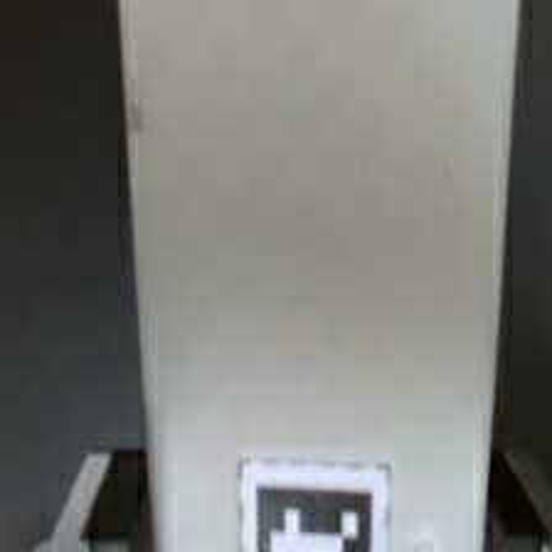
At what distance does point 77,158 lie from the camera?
0.17m

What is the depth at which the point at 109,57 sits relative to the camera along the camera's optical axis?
0.534ft

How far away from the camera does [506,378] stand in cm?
18.2

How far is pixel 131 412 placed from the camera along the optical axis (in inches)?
7.15

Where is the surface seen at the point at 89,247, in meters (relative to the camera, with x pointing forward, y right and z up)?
(0.172, -0.084, 0.006)

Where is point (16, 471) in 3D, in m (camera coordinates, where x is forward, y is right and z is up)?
(0.184, -0.125, -0.053)

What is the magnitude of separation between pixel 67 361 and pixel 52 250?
2.9cm

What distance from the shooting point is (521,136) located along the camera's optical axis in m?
0.17

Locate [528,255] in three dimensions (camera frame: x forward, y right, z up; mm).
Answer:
(174, 111, 4)

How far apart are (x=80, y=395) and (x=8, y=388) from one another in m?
0.03

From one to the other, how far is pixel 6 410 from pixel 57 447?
0.03 meters

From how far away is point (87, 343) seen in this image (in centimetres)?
17.8

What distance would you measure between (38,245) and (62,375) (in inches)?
1.37

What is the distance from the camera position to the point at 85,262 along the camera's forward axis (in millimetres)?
173

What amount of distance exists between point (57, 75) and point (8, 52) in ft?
0.07

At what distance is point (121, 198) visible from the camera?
17.0cm

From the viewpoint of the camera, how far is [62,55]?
16.3 cm
